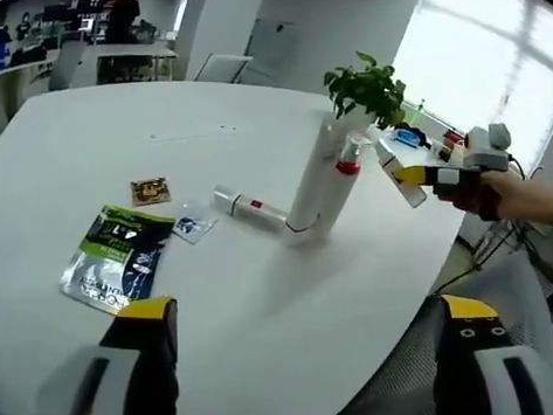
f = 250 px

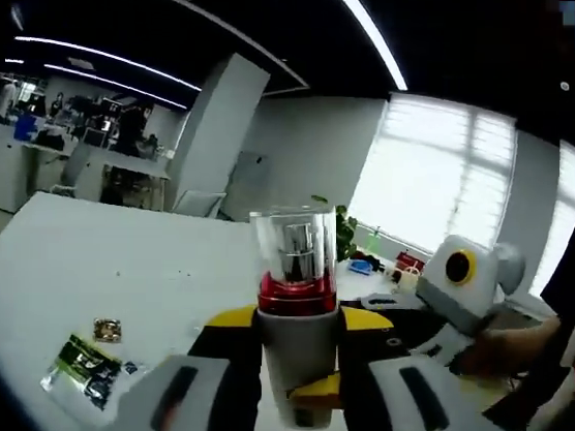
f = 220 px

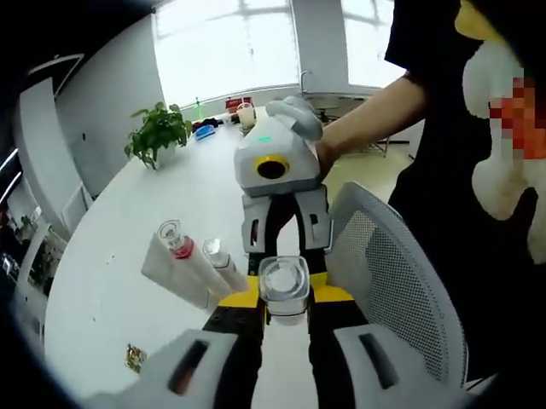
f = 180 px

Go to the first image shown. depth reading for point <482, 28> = 121.9 cm
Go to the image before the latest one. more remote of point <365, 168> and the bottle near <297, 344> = point <365, 168>
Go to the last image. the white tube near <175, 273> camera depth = 20.4 cm
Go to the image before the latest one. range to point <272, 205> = 330.9 cm
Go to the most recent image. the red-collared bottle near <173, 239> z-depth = 22.4 cm
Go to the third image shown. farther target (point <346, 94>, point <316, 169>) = point <346, 94>
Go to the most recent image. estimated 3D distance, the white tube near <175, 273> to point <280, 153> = 20.6 cm
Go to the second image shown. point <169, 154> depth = 450.2 cm
